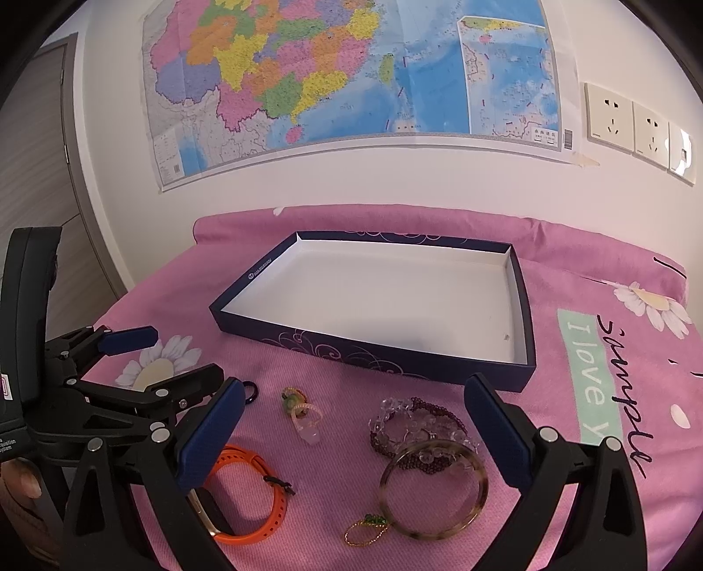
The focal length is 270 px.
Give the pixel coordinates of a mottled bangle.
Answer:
[433, 494]

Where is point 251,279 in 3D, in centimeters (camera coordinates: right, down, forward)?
(-12.2, -3.0, 30.8)

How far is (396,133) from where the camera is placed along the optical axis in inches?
12.81

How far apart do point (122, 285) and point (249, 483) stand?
58.65 inches

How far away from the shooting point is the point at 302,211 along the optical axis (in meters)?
0.446

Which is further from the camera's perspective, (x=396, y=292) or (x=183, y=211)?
(x=183, y=211)

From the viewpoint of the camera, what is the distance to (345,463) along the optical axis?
14.7 centimetres

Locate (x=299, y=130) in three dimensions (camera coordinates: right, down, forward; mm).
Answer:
(-88, -286, 371)

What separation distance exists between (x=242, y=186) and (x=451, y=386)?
0.521 meters

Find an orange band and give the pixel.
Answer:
(252, 494)

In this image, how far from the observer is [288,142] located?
1.283 feet

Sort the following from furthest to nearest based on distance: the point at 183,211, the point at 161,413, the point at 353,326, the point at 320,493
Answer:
1. the point at 183,211
2. the point at 353,326
3. the point at 320,493
4. the point at 161,413

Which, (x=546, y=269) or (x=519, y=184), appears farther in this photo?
(x=519, y=184)

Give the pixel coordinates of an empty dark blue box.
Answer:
[395,356]

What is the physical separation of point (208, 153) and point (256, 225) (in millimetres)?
219

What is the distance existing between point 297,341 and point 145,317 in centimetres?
28.0

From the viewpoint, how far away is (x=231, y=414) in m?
0.091

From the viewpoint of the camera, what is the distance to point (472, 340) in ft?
0.698

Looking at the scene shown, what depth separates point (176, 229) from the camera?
0.661m

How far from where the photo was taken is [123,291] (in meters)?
1.052
